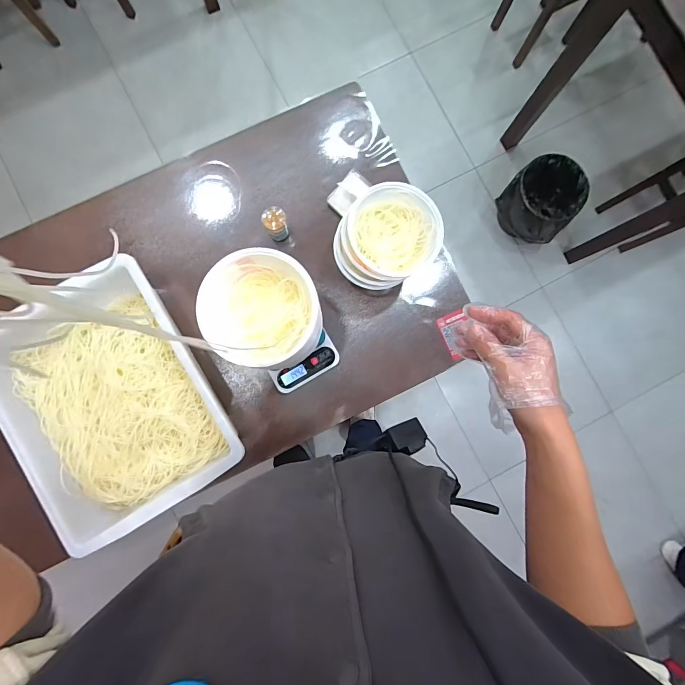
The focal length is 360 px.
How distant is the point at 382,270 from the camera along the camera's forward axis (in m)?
0.662

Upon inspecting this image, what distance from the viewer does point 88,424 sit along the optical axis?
26.74 inches

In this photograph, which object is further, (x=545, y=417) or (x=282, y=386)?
(x=282, y=386)

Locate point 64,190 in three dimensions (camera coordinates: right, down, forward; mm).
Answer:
(-1127, -615, 1467)

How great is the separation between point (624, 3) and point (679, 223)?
739mm

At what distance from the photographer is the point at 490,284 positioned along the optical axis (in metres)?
1.554

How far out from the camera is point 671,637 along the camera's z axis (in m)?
1.300

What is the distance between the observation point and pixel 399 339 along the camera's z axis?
78.9cm

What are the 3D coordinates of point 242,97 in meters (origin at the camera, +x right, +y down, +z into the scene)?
(-0.431, -1.050, 1.555)

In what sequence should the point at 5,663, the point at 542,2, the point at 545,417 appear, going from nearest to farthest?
the point at 5,663
the point at 545,417
the point at 542,2

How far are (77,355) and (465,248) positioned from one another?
1.450 m

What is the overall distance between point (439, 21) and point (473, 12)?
0.151 metres

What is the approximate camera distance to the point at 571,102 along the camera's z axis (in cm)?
168.7

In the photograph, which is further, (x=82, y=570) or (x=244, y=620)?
(x=82, y=570)

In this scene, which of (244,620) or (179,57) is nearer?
(244,620)

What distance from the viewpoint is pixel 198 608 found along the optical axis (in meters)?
0.288

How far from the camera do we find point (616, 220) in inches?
58.20

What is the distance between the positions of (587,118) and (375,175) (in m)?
1.472

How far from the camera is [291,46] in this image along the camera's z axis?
1602 mm

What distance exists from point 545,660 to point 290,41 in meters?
2.087

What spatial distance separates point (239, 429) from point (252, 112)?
1396 mm

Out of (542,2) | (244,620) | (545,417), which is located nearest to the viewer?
(244,620)

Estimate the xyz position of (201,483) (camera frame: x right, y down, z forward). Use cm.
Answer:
(-24.7, 24.7, 63.7)
